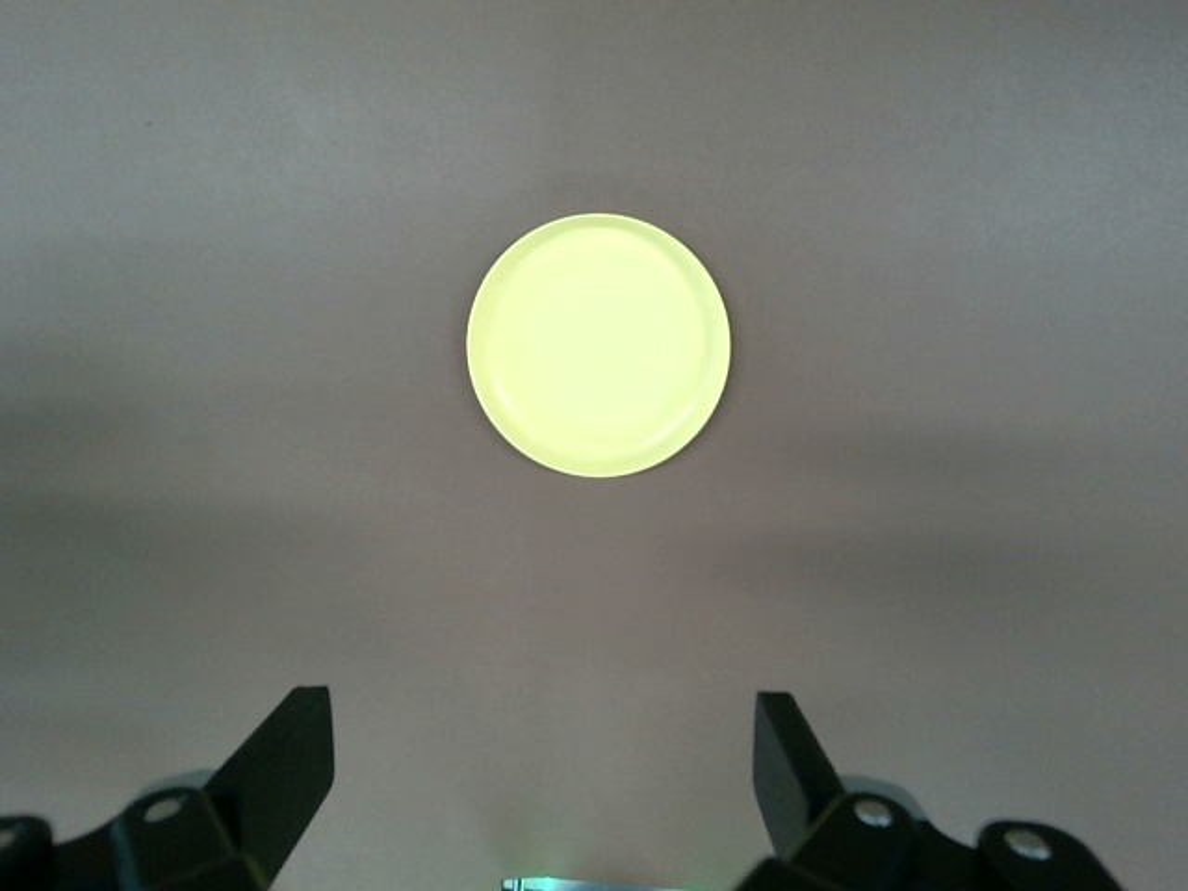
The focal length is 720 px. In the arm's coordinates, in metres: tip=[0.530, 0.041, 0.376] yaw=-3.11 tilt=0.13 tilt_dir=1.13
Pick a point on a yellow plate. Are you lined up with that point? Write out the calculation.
Yellow plate: at (600, 329)
Where the gripper would land: (608, 413)
Gap right in the image ≈ -0.005 m
Gap up in the image ≈ 0.061 m
Image right, in the arm's axes = (cos(yaw), sin(yaw)) = (cos(-3.11), sin(-3.11)) = (-1.000, -0.032)
Image up, in the arm's axes = (-sin(yaw), cos(yaw)) = (0.032, -1.000)
Move = gap right × image right + gap up × image up = -0.005 × (-1.000, -0.032) + 0.061 × (0.032, -1.000) = (0.007, -0.061) m
Goal = tip + move = (0.530, 0.041) + (0.007, -0.061) = (0.537, -0.020) m
Distance to move = √(0.007² + (-0.061)²) = 0.061 m
Lined up (within 0.02 m)? 0.061 ≥ 0.02, so no
